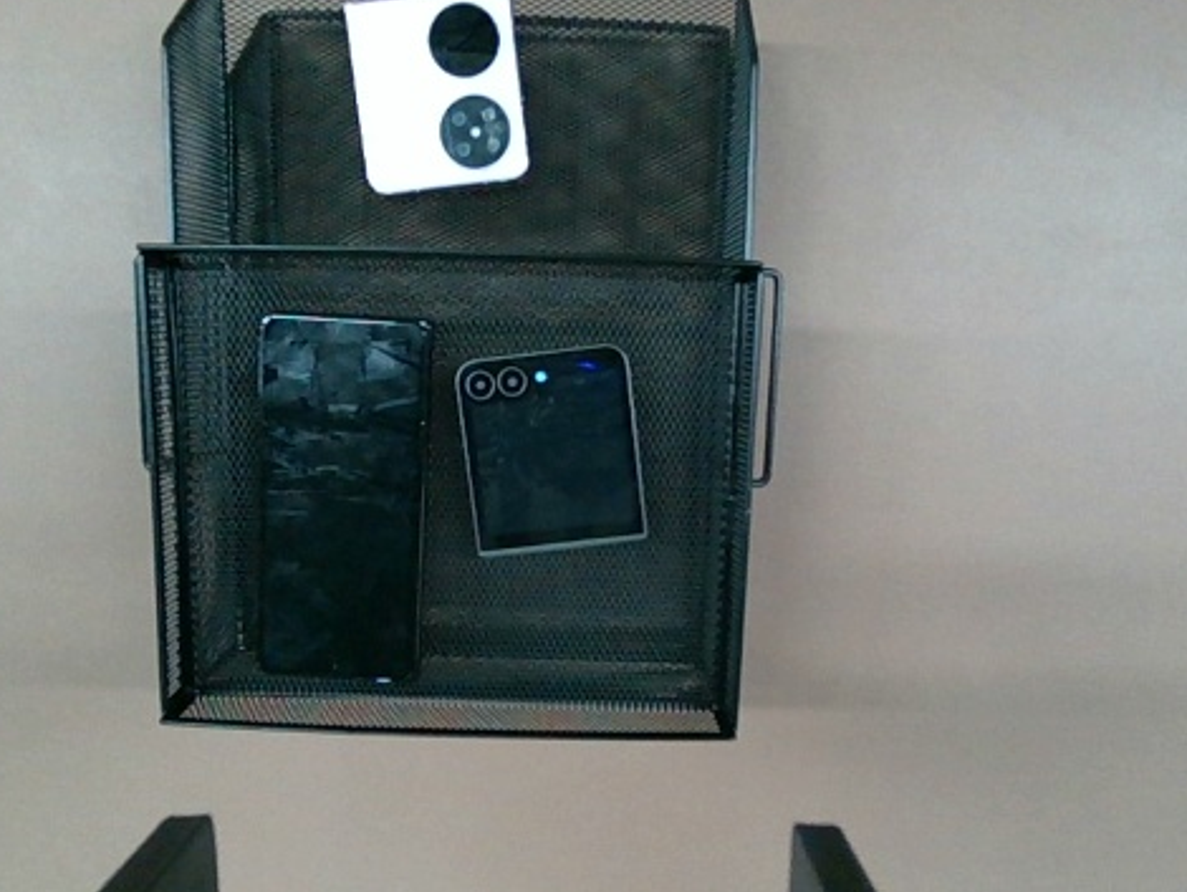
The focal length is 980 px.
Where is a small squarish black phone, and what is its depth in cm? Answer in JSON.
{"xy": [549, 446], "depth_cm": 40.4}
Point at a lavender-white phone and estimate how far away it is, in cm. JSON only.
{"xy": [435, 92], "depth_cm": 43.7}
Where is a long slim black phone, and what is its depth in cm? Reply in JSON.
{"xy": [347, 499], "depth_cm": 41.0}
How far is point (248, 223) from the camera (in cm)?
48.8
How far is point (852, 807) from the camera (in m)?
0.580
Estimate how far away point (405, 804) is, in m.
0.580
